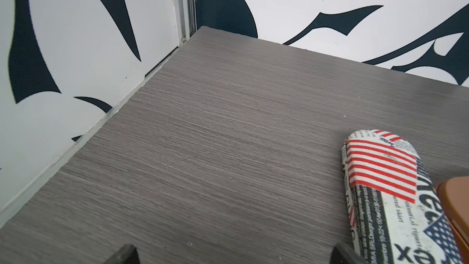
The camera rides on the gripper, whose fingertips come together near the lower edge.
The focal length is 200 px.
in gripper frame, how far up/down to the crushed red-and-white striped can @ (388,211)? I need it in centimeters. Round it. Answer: down: 3
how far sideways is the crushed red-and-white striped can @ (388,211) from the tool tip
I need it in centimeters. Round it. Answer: right: 12
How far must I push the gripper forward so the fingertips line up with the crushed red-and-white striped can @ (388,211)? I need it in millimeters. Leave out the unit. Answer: 53
